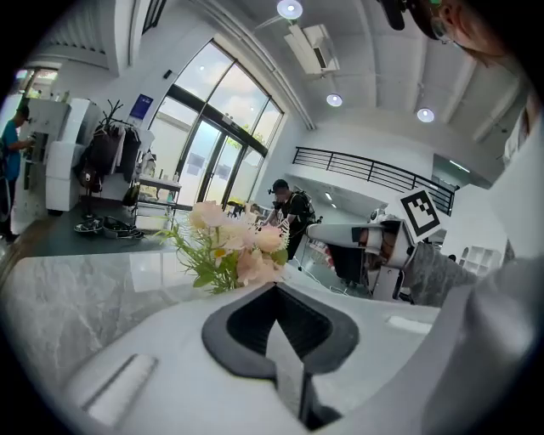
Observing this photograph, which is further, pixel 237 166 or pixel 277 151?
pixel 277 151

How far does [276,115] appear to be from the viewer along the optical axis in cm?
399.1

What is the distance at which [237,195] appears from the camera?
4135mm

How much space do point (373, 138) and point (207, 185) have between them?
562.4 centimetres

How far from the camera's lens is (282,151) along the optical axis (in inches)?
178.90

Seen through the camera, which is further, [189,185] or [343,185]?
[343,185]

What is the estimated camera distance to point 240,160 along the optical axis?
12.079 feet

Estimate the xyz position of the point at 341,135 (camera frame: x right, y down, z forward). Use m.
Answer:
(2.535, -3.166, 4.012)

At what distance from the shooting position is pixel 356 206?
4.82m

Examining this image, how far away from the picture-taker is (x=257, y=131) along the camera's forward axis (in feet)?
12.23

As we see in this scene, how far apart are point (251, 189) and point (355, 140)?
420.1 cm

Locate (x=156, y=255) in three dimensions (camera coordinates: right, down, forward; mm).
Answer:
(-447, 137, 382)

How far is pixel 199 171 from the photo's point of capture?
2.92 meters

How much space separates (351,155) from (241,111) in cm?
379.5

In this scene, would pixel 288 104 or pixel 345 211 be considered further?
pixel 345 211

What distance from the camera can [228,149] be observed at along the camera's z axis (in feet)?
10.68

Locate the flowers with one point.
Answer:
[229,245]

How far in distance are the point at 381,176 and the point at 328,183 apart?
179.3cm
